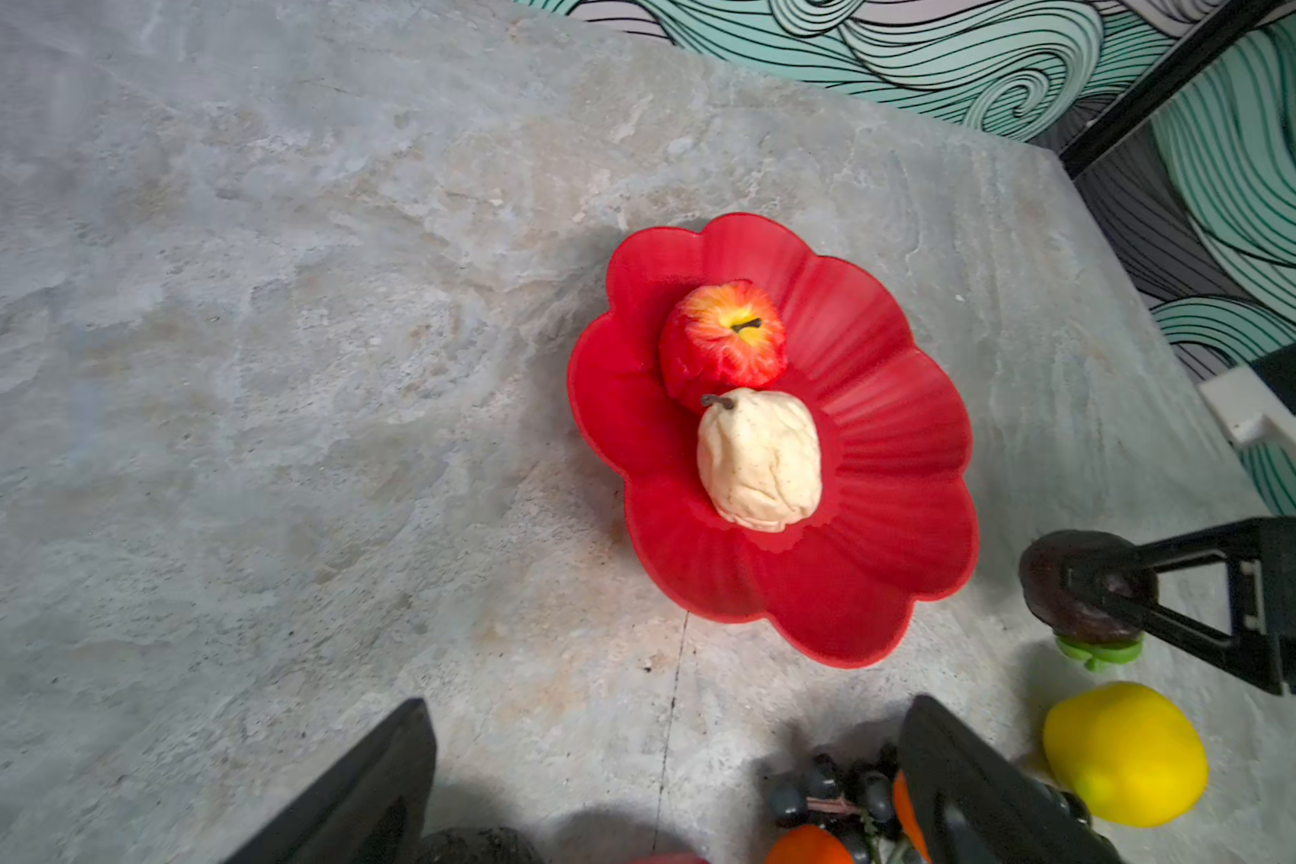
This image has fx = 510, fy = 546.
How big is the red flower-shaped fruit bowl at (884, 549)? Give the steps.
Actual size ≈ 24.3 cm
Opposite edges: (632, 235), (905, 630)
Apparent size = sqrt((905 - 632)^2 + (630 - 235)^2) = 480 px
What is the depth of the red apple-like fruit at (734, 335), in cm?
27.5
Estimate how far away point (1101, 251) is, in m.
0.616
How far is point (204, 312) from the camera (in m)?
0.250
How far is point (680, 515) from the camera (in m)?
0.271
